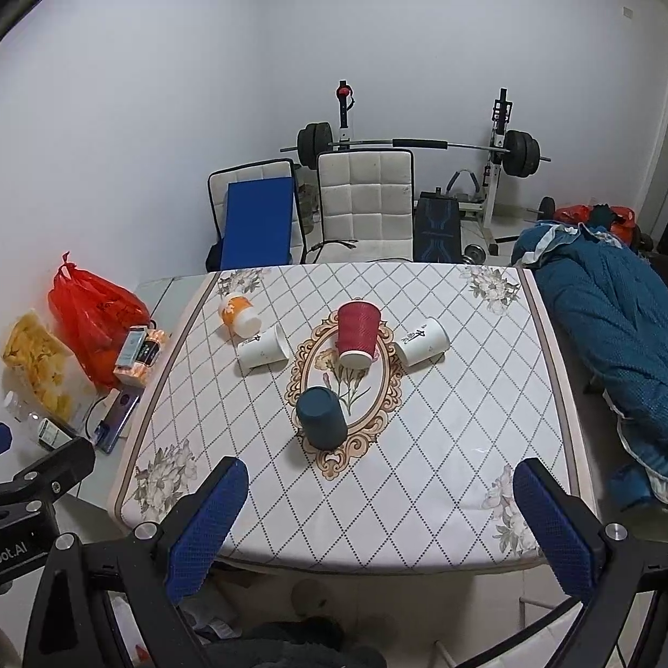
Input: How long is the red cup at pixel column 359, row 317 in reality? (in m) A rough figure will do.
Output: About 0.13 meters.
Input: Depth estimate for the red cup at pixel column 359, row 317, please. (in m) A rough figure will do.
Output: About 0.63 meters.
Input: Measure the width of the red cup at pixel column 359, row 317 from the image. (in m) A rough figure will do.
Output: About 0.07 meters.
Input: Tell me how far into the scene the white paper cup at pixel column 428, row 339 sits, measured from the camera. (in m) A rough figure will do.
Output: About 0.61 meters.
